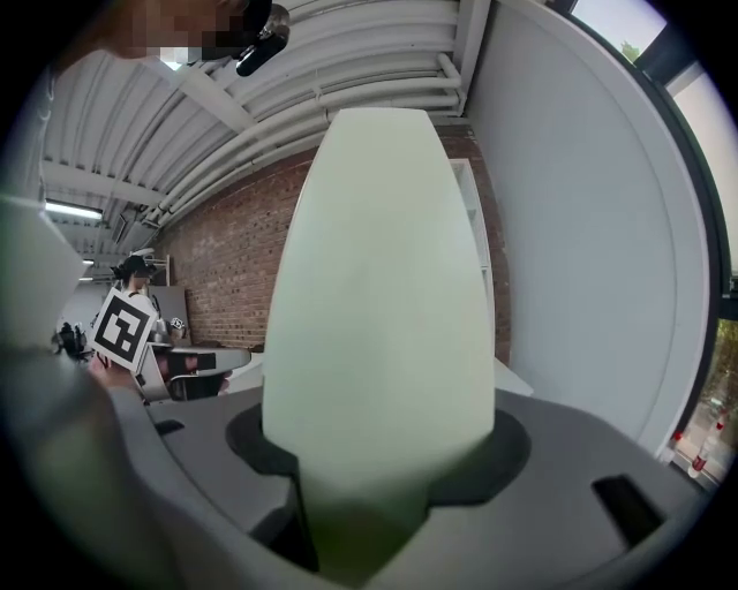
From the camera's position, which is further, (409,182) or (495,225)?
(495,225)

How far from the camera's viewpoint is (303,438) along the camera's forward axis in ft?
0.15

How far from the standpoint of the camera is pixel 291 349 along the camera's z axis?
54 millimetres

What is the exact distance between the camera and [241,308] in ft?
4.76

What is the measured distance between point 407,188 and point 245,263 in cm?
184.3

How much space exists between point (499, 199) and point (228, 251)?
8.043 ft

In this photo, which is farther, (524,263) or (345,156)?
(524,263)

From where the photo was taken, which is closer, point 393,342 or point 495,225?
point 393,342

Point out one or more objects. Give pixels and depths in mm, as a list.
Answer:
- board (381, 301): 58 mm

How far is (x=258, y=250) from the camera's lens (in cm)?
138.8

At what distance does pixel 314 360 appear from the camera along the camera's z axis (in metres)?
0.05

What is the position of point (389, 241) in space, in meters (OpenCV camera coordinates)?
(0.006, -0.019, 0.062)

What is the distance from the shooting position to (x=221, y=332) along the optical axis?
4.989 feet

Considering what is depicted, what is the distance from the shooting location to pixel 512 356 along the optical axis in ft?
3.60

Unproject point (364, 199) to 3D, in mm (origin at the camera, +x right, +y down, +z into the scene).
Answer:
(-3, -38, 65)

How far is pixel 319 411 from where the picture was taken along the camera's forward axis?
0.163ft

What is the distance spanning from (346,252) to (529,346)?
54.72 inches

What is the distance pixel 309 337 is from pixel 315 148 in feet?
6.17
